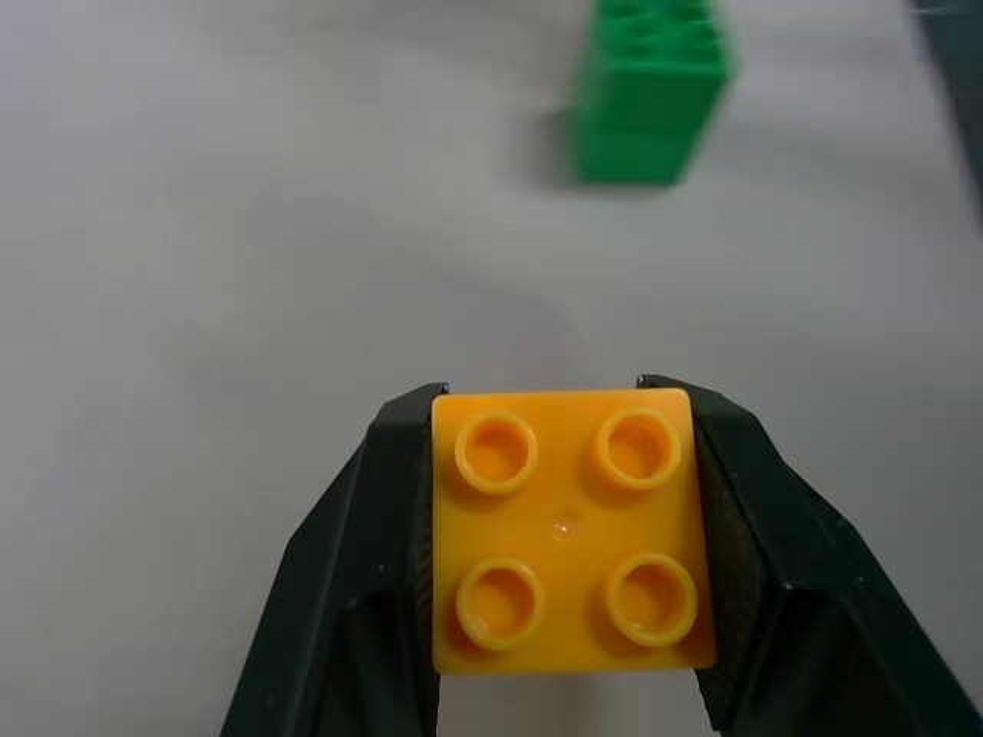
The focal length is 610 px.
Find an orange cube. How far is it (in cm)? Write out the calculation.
Location: (567, 528)
Endpoints: (569, 392), (576, 673)
Span in pixels = √((576 - 569)² + (673 - 392)²) = 281 px
True span ≈ 3.3 cm
Distance from the camera = focal length · true span / span in pixels = 610 · 3.3 / 281 = 7.2 cm
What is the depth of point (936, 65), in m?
0.197
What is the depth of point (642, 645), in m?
0.068
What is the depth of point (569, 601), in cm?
7.1
